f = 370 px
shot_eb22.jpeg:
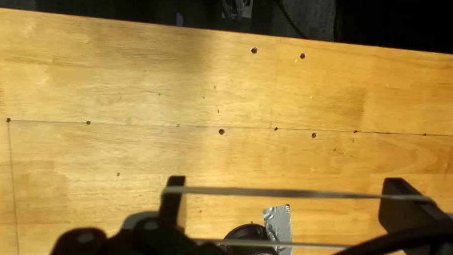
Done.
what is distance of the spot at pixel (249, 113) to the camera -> About 57.8 cm.
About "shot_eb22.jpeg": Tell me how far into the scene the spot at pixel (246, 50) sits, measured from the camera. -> About 55.6 cm.
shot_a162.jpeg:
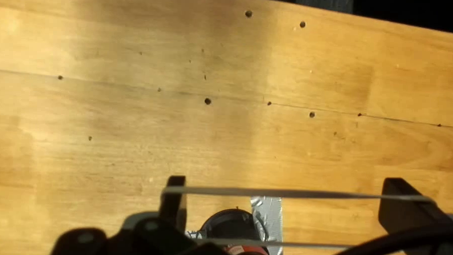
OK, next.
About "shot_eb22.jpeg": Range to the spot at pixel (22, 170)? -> About 50.8 cm.
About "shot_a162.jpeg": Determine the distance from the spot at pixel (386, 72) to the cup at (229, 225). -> About 32.9 cm.
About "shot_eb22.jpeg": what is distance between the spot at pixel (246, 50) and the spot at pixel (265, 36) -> About 3.6 cm.
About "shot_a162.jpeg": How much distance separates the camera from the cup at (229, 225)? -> About 52.9 cm.
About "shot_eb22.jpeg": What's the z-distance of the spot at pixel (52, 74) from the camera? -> About 49.3 cm.
